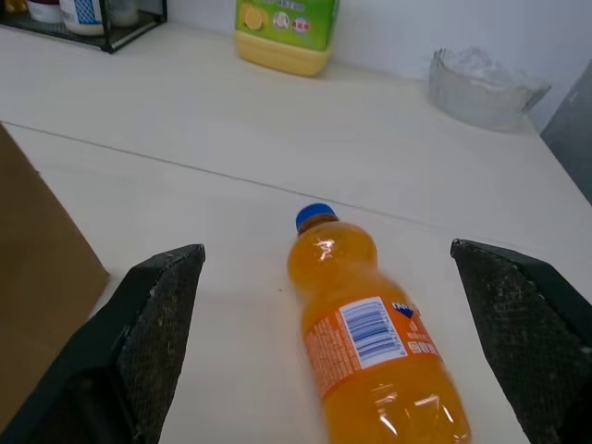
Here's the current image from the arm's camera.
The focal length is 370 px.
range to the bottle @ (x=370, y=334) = 16 centimetres.
